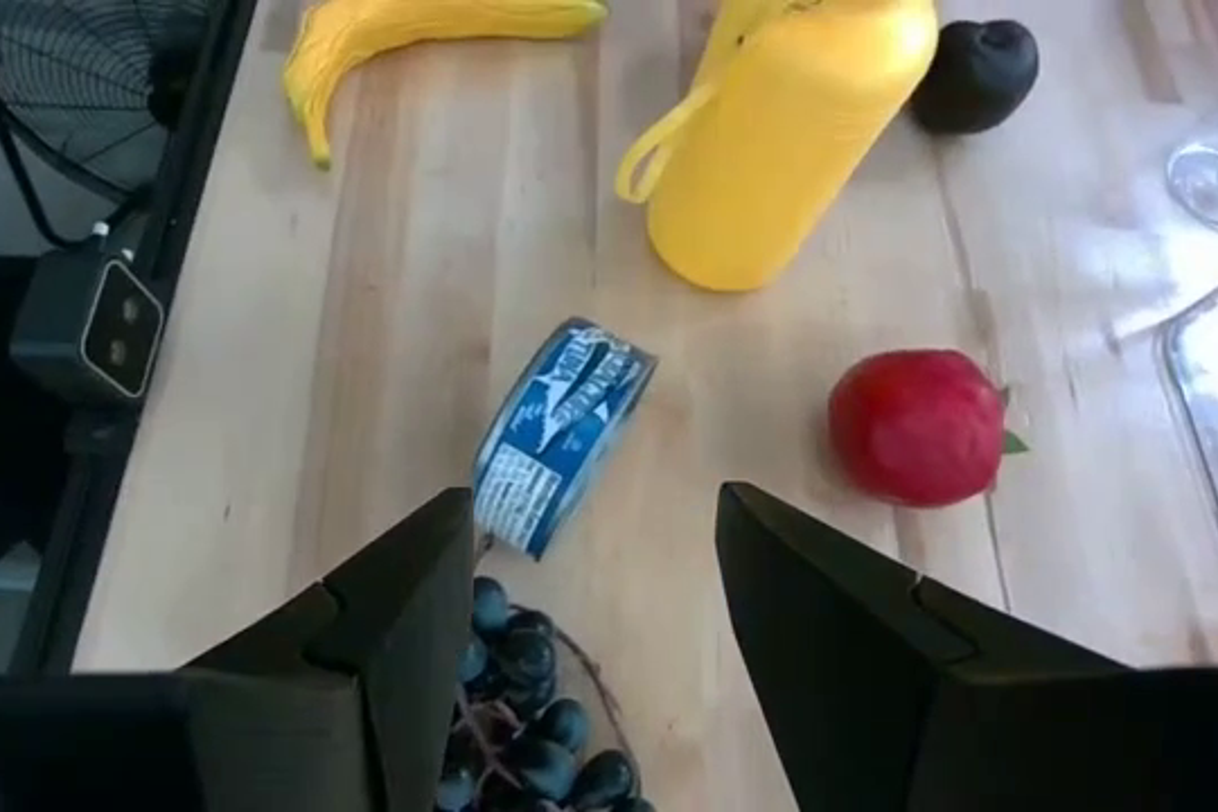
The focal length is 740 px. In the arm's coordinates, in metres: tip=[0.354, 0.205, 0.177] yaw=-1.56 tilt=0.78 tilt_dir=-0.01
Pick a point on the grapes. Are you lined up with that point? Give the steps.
Grapes: at (526, 722)
Going straight down, the gripper lands at: (556, 651)
Gap right in the image ≈ -0.011 m
Gap up in the image ≈ -0.026 m
Image right, in the arm's axes = (cos(yaw), sin(yaw)) = (cos(-1.56), sin(-1.56)) = (0.011, -1.000)
Image up, in the arm's axes = (-sin(yaw), cos(yaw)) = (1.000, 0.011)
Move = gap right × image right + gap up × image up = -0.011 × (0.011, -1.000) + (-0.026) × (1.000, 0.011) = (-0.026, 0.011) m
Goal = tip + move = (0.354, 0.205) + (-0.026, 0.011) = (0.328, 0.216) m
Distance to move = √((-0.026)² + 0.011²) = 0.028 m
Lined up (within 0.02 m)? 0.028 ≥ 0.02, so no
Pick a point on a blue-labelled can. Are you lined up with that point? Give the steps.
Blue-labelled can: at (558, 436)
Going straight down, the gripper lands at: (556, 651)
Gap right in the image ≈ -0.003 m
Gap up in the image ≈ 0.055 m
Image right, in the arm's axes = (cos(yaw), sin(yaw)) = (cos(-1.56), sin(-1.56)) = (0.011, -1.000)
Image up, in the arm's axes = (-sin(yaw), cos(yaw)) = (1.000, 0.011)
Move = gap right × image right + gap up × image up = -0.003 × (0.011, -1.000) + 0.055 × (1.000, 0.011) = (0.055, 0.004) m
Goal = tip + move = (0.354, 0.205) + (0.055, 0.004) = (0.409, 0.209) m
Distance to move = √(0.055² + 0.004²) = 0.055 m
Lined up (within 0.02 m)? 0.055 ≥ 0.02, so no
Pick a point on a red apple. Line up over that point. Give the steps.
Red apple: at (916, 425)
Going straight down, the gripper lands at: (556, 651)
Gap right in the image ≈ 0.131 m
Gap up in the image ≈ 0.076 m
Image right, in the arm's axes = (cos(yaw), sin(yaw)) = (cos(-1.56), sin(-1.56)) = (0.011, -1.000)
Image up, in the arm's axes = (-sin(yaw), cos(yaw)) = (1.000, 0.011)
Move = gap right × image right + gap up × image up = 0.131 × (0.011, -1.000) + 0.076 × (1.000, 0.011) = (0.077, -0.130) m
Goal = tip + move = (0.354, 0.205) + (0.077, -0.130) = (0.431, 0.075) m
Distance to move = √(0.077² + (-0.130)²) = 0.151 m
Lined up before moving (within 0.02 m)? 0.151 ≥ 0.02, so no
